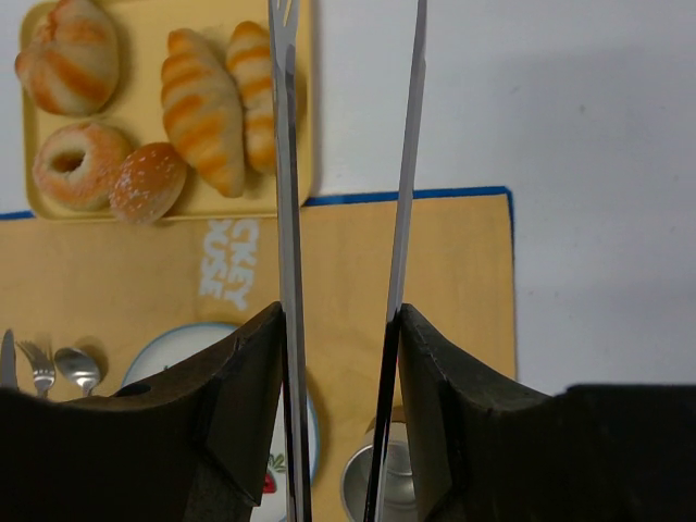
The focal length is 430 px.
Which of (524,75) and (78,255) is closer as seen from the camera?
(524,75)

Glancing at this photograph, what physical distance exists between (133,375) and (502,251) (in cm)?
36.2

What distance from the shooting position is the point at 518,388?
0.249 feet

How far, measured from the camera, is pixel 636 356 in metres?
0.338

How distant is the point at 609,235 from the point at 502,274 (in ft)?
0.289

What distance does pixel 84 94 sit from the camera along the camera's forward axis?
0.387 metres

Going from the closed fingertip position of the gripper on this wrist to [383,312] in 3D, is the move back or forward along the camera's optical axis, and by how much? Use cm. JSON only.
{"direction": "forward", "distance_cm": 22.5}

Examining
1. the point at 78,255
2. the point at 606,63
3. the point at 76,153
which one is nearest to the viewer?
the point at 606,63

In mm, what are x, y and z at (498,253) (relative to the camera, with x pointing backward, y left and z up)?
(-354, -118, 4)

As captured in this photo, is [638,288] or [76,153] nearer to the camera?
[638,288]

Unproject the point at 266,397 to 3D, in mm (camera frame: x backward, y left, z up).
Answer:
(-116, 24, -38)

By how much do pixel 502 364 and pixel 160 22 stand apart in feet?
1.463

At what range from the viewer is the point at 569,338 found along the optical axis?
0.348m

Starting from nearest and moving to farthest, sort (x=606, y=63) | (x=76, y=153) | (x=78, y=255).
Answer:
(x=606, y=63) < (x=76, y=153) < (x=78, y=255)

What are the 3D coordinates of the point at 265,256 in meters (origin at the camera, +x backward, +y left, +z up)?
(-0.394, 0.084, 0.002)

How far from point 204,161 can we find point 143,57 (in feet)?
0.509

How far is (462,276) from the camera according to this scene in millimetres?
361

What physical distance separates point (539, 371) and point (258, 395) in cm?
30.9

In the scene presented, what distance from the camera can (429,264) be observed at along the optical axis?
1.199ft

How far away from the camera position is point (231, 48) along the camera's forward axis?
0.364m

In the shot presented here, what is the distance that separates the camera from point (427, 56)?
0.361 meters

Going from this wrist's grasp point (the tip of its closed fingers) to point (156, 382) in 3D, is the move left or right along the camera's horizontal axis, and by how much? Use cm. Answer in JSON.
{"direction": "left", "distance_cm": 3.3}

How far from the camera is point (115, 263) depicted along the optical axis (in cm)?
42.6

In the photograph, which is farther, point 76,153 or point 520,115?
point 76,153

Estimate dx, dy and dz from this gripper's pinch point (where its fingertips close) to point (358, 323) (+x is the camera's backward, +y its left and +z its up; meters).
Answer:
(-0.230, -0.007, -0.039)

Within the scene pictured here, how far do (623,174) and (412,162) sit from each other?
0.548 feet

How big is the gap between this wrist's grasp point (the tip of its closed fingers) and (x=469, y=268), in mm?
233
